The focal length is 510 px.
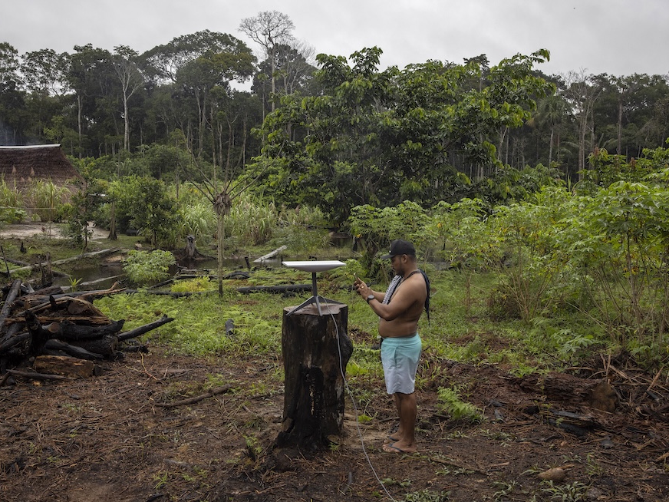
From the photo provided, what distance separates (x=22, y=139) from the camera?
39822 millimetres

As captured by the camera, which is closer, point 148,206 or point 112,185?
point 148,206

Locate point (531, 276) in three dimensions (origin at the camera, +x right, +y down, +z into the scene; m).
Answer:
(2.94, 0.38, 7.55)

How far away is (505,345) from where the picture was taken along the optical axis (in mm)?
6356

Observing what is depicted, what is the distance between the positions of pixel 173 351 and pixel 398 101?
7.50 metres

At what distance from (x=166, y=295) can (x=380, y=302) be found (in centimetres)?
739

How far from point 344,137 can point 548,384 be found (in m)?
7.78

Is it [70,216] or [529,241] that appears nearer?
[529,241]

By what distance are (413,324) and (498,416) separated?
140 centimetres

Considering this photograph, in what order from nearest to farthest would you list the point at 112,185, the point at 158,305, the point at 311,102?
1. the point at 158,305
2. the point at 311,102
3. the point at 112,185

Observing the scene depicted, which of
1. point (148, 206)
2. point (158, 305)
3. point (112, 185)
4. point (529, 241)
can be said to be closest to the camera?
point (529, 241)

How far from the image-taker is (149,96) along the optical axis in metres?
44.2

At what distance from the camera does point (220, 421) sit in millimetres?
4201

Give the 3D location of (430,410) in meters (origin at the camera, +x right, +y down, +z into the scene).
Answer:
(0.84, 1.39, 4.43)

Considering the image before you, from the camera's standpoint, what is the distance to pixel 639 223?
441cm

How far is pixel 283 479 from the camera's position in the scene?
127 inches

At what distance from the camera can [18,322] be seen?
540cm

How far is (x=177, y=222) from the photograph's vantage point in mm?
17103

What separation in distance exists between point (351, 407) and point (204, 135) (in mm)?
37814

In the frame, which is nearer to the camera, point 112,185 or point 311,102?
point 311,102

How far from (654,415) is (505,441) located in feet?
4.28

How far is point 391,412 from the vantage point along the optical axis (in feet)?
14.5

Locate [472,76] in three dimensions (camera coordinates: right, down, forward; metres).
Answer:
(3.07, -3.89, 11.28)
